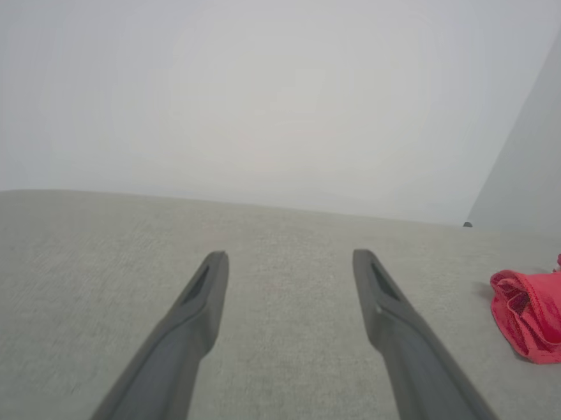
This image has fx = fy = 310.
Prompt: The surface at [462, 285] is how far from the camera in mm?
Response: 327mm.

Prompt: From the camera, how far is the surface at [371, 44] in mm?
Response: 529mm.

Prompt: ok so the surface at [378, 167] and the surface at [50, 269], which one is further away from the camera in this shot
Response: The surface at [378, 167].

